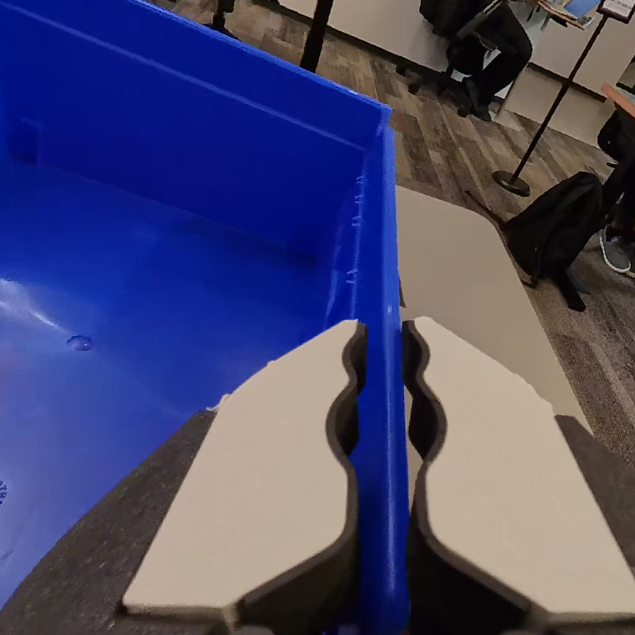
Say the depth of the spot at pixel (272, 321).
Roughly 288 mm
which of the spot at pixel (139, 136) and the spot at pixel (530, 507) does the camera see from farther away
The spot at pixel (139, 136)
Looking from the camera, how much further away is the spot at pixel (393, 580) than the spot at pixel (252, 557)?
Roughly 22 mm
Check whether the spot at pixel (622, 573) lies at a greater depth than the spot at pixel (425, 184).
No
